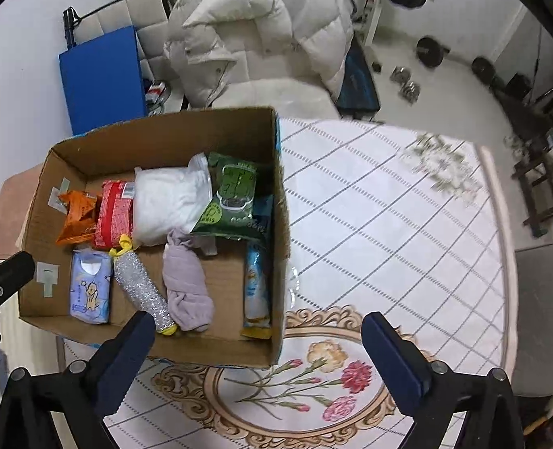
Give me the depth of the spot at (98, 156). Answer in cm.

28.8

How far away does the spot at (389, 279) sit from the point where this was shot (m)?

0.309

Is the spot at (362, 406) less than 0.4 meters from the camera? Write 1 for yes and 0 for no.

1

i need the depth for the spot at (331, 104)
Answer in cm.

76.0

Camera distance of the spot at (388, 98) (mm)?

1325

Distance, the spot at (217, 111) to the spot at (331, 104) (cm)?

63.9

